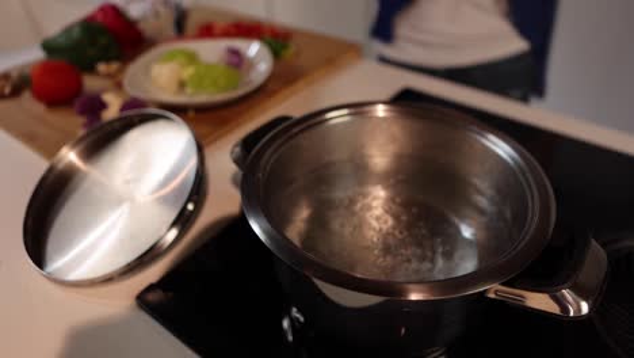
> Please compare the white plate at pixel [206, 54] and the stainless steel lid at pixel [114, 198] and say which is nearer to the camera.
stainless steel lid
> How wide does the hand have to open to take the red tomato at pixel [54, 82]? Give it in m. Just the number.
0.063
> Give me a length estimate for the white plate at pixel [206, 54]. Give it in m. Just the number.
0.199
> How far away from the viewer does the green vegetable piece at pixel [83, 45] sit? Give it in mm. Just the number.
958
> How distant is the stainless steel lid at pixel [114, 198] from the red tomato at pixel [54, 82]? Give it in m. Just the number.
0.235
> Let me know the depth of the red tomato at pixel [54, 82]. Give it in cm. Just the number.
87.4
